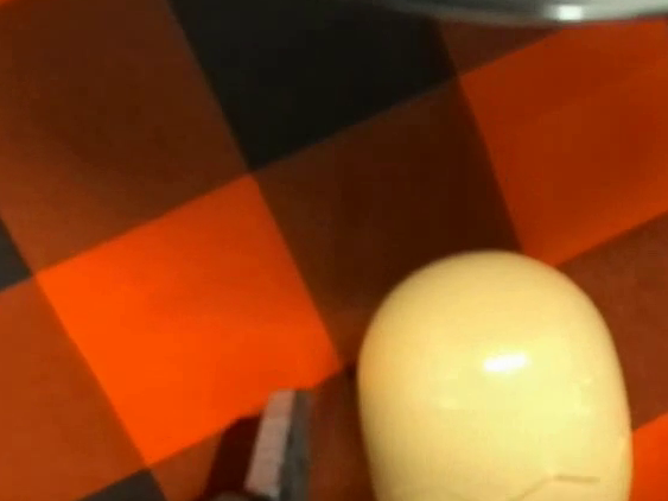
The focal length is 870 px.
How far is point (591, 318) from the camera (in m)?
0.14
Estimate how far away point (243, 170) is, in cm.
15.1
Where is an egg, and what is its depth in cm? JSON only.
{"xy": [491, 385], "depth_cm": 12.6}
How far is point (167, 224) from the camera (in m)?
0.15
